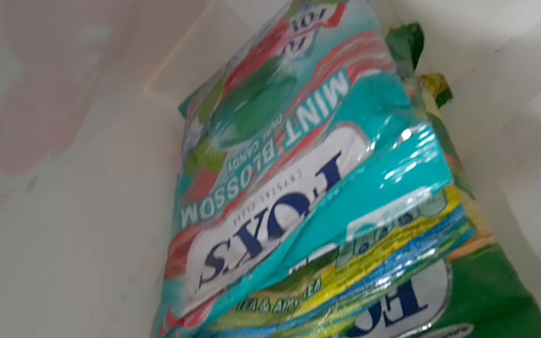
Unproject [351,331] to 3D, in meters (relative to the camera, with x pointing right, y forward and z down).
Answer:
(0.029, 0.132, 0.055)

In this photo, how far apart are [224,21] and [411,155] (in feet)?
0.453

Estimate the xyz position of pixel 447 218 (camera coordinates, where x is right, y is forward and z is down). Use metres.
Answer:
(0.056, 0.117, 0.015)

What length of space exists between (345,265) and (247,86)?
9.3 centimetres

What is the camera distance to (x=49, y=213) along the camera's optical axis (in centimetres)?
15.6

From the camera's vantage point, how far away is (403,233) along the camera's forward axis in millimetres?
122

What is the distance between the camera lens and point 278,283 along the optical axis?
14.0 centimetres

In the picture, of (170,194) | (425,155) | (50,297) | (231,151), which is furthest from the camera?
(170,194)

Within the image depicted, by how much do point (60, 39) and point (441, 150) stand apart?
12.9 cm

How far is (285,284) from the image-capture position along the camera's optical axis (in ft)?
0.452

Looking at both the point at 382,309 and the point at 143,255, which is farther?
the point at 143,255

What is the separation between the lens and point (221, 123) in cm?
19.0

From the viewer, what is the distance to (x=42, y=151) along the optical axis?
15.9 cm

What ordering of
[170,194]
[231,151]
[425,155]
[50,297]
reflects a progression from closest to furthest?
[425,155]
[50,297]
[231,151]
[170,194]

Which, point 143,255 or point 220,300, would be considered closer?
point 220,300

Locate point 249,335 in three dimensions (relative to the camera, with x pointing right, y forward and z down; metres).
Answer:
(-0.008, 0.138, 0.058)

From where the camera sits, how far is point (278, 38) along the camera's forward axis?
186mm

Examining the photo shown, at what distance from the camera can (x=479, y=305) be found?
0.364 ft

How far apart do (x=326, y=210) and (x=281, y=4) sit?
0.406 feet

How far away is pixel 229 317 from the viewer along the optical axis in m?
0.144

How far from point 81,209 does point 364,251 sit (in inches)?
4.46

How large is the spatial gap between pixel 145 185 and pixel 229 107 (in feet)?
0.177
